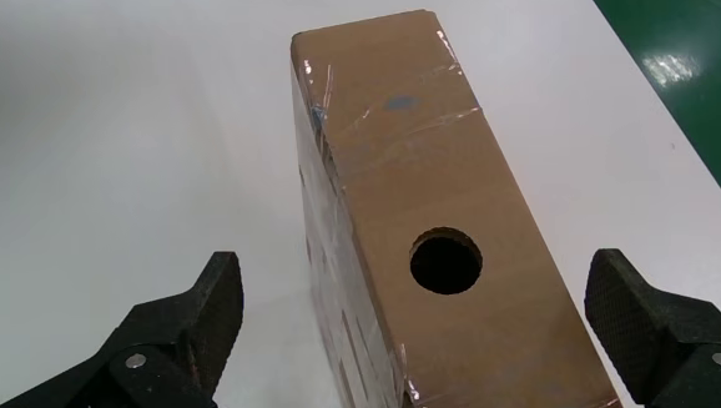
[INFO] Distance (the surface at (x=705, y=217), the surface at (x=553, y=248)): 13.4 centimeters
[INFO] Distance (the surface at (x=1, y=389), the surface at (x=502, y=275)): 36.0 centimeters
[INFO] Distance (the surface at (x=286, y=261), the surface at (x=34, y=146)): 22.6 centimeters
